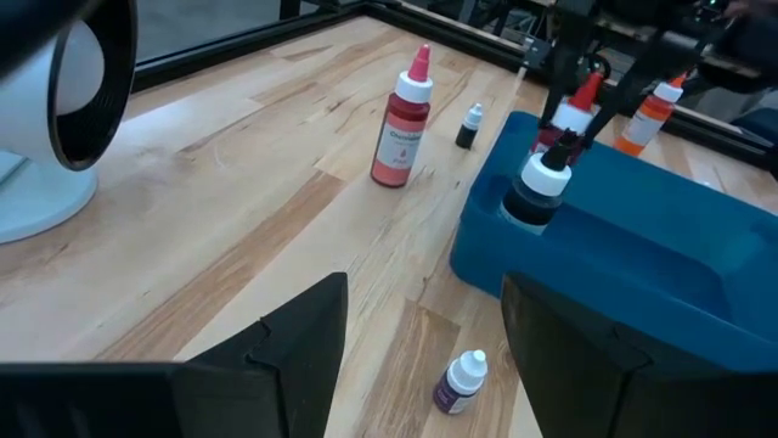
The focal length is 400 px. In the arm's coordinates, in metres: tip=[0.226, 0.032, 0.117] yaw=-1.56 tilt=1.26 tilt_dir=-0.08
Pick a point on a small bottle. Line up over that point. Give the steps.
Small bottle: pixel (460, 383)
Going straight down, the gripper lands: below the picture
Offset right in the picture ≈ 0.050 m
Offset up in the picture ≈ 0.030 m
Picture right, in the arm's axes = (cos(yaw), sin(yaw)) = (cos(-1.56), sin(-1.56)) = (0.011, -1.000)
Picture up, in the arm's axes = (-sin(yaw), cos(yaw)) = (1.000, 0.011)
Move = offset right × picture right + offset up × picture up = 0.050 × (0.011, -1.000) + 0.030 × (1.000, 0.011) = (0.031, -0.050) m
New position = tip + move = (0.226, 0.032) + (0.031, -0.050) = (0.257, -0.018) m
Length of the move = √(0.031² + (-0.050)²) = 0.059 m
Lined up before the move (within 0.02 m)? 0.059 ≥ 0.02, so no
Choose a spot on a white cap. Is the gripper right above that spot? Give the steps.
White cap: pixel (415, 91)
Going straight down, the gripper lands: below the picture
Offset right in the picture ≈ 0.014 m
Offset up in the picture ≈ 0.221 m
Picture right, in the arm's axes = (cos(yaw), sin(yaw)) = (cos(-1.56), sin(-1.56)) = (0.011, -1.000)
Picture up, in the arm's axes = (-sin(yaw), cos(yaw)) = (1.000, 0.011)
Move = offset right × picture right + offset up × picture up = 0.014 × (0.011, -1.000) + 0.221 × (1.000, 0.011) = (0.221, -0.012) m
New position = tip + move = (0.226, 0.032) + (0.221, -0.012) = (0.447, 0.020) m
Length of the move = √(0.221² + (-0.012)²) = 0.221 m
Lined up (within 0.02 m)? 0.221 ≥ 0.02, so no
